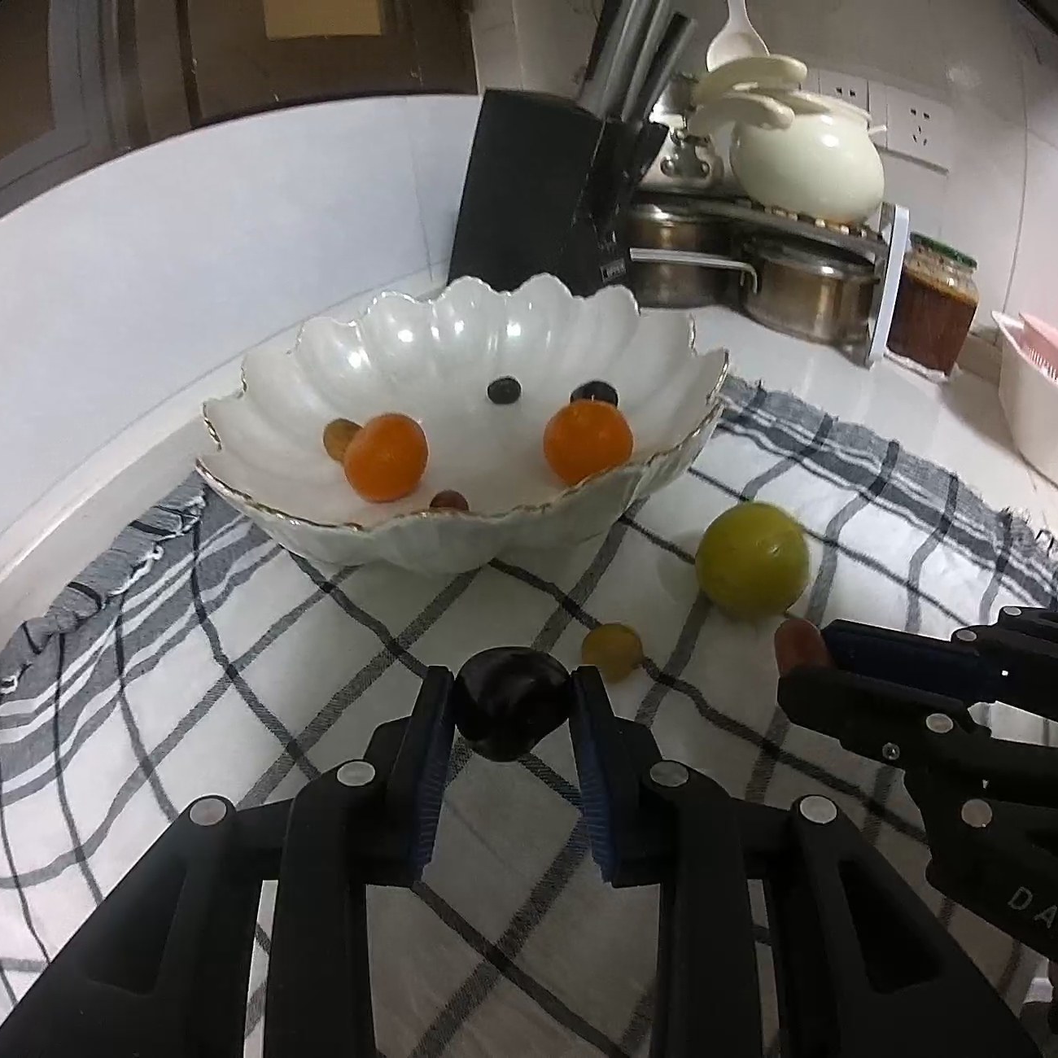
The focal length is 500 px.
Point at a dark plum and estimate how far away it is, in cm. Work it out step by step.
Location: (509, 710)
Endpoints: (462, 736), (555, 659)
Size in pixels = √((555 - 462)² + (736 - 659)²) = 121 px
True size ≈ 2.8 cm
Distance = focal length × true size / size in pixels = 500 × 2.8 / 121 = 11.6 cm
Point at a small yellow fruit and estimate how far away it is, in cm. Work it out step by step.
Location: (609, 647)
Endpoints: (587, 632), (638, 669)
Size in pixels = √((638 - 587)² + (669 - 632)²) = 63 px
True size ≈ 2.4 cm
Distance = focal length × true size / size in pixels = 500 × 2.4 / 63 = 19.0 cm
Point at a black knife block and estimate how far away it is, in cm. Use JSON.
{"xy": [539, 202], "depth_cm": 30.3}
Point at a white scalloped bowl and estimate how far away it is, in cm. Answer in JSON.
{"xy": [354, 527], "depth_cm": 16.6}
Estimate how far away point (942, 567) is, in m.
0.202
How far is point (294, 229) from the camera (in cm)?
30.4
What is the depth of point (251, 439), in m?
0.254
